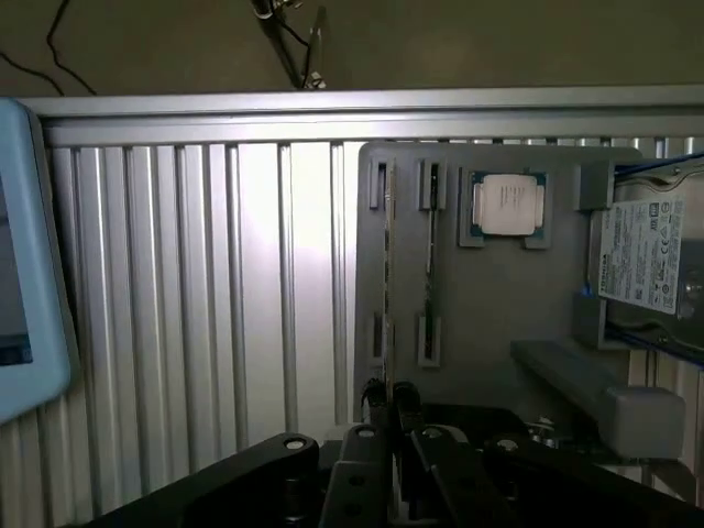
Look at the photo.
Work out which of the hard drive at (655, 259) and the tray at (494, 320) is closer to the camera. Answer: hard drive
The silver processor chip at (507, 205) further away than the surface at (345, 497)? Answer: Yes.
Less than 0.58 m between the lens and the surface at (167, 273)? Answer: Yes.
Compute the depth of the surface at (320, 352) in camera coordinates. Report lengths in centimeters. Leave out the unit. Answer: 33.4
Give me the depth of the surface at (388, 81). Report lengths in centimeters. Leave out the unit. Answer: 116.3
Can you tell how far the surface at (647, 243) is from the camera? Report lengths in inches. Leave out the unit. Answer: 9.6
